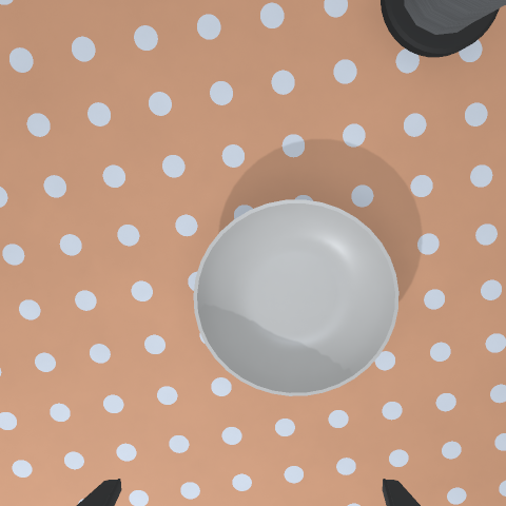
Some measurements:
- The bowl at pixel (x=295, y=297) sideways from the fingers: how far? (in cm)
- 2 cm to the right
- Give the lateral move that would center the gripper on the spot at pixel (x=143, y=499). (in cm)
- 13 cm to the left
- To line the hand up with the spot at pixel (x=331, y=225), how far left or right, and how far up or down? (in cm)
- 5 cm to the right, 4 cm up
- Is the spot at pixel (x=17, y=293) to your left, gripper-wise? Answer yes or no.
- yes
- Advance the TCP 10 cm along its approach direction: would it remain short of the spot at pixel (x=331, y=225)? Answer yes or no.
- yes
- Tell me how far into the scene the bowl sits, measured from the camera. (in cm)
- approximately 44 cm
